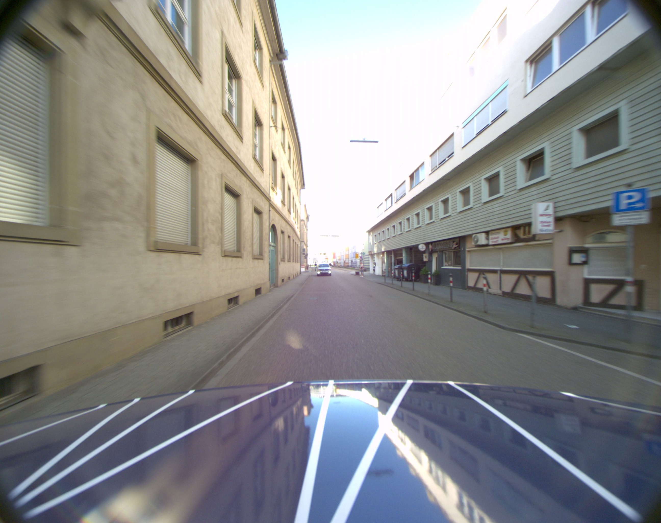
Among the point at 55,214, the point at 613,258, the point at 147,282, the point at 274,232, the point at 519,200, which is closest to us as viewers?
the point at 55,214

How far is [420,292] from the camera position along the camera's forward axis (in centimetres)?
1268

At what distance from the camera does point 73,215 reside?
286 cm

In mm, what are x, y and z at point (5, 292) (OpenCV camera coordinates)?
(-3168, 273, 2256)

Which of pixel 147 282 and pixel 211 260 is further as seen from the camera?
pixel 211 260

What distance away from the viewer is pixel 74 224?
2869 mm

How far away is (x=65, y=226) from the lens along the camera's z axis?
2.74 metres

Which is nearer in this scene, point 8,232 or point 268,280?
point 8,232

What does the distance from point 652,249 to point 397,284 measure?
11879mm

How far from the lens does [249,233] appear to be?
9.23 meters

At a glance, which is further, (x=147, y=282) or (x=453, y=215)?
(x=453, y=215)

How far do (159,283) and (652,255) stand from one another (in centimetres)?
1204

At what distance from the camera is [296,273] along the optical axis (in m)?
25.5

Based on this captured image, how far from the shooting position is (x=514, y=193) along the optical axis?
8.88 metres

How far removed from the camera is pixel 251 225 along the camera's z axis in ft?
30.9

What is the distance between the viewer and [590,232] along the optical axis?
7080 mm

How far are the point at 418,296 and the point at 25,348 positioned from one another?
11496 millimetres

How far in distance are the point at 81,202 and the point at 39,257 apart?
840 millimetres

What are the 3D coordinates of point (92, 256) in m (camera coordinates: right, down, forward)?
(-3.18, -0.10, 3.08)

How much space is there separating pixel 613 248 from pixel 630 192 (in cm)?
203

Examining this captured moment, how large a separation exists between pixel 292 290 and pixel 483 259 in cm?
1047

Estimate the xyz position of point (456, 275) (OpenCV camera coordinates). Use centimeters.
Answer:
(712, 64, 1331)

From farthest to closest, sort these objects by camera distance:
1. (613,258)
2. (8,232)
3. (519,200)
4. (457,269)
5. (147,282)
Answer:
(457,269), (519,200), (613,258), (147,282), (8,232)
